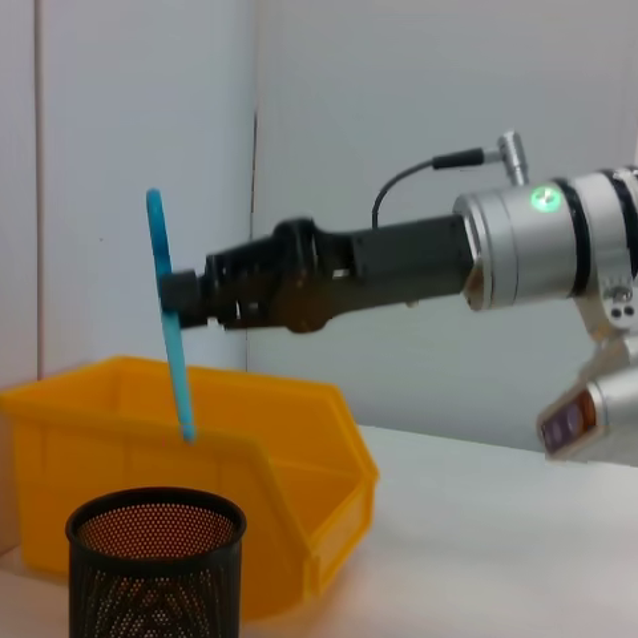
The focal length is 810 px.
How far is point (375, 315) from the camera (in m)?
0.897
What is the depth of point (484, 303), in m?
0.402
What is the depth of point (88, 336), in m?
0.624
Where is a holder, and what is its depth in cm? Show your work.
Pixel: (157, 565)
Opposite edges: (69, 562), (241, 562)
Apparent size = 241 − 69 = 172 px
Actual size ≈ 7.5 cm
Distance from the camera = focal length × actual size ÷ apparent size = 810 × 7.5 ÷ 172 = 35.3 cm
